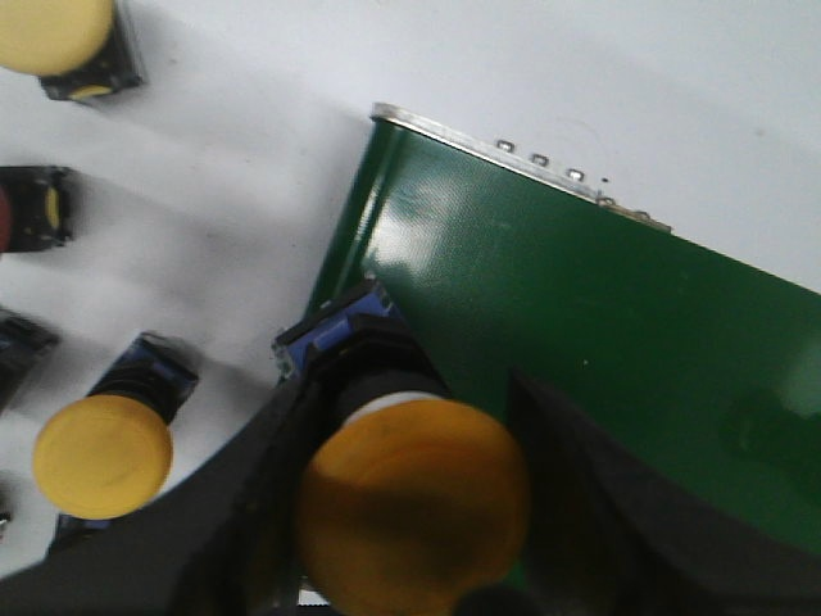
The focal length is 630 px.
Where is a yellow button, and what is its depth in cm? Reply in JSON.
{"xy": [104, 454], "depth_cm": 18.7}
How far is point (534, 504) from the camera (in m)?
0.108
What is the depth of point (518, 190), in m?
0.208
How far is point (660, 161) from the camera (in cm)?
29.7
